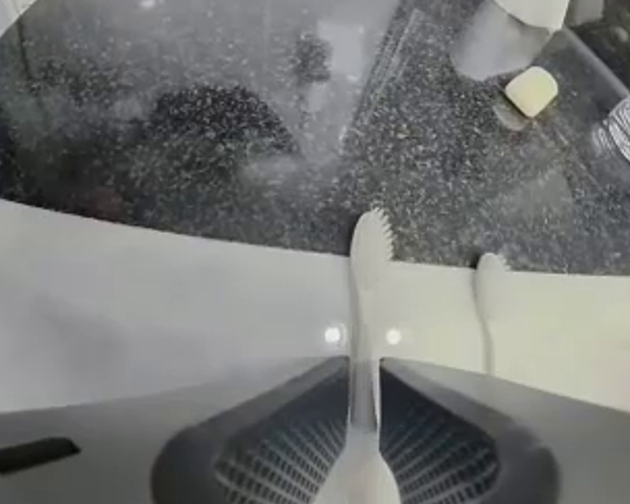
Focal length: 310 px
Give an estimate of the distance between pixel [595, 237] and pixel [204, 3].
A) 60.6 centimetres
B) 30.4 centimetres
Answer: B
Estimate depth: pixel [303, 312].
A) 12.0 centimetres
B) 7.4 centimetres
Answer: A
camera to pixel [251, 349] longer than camera to pixel [481, 206]?
A) No
B) Yes
Answer: A
is pixel [396, 36] behind pixel [595, 237] depth-wise
A) Yes
B) No
Answer: A
What depth would a depth sensor at the camera report for pixel [204, 3]?
A) 16.4 centimetres
B) 4.5 centimetres
C) 8.6 centimetres
Answer: A
What's the camera depth reading for pixel [490, 119]?
A) 34.4 centimetres
B) 17.0 centimetres
C) 69.4 centimetres
Answer: B
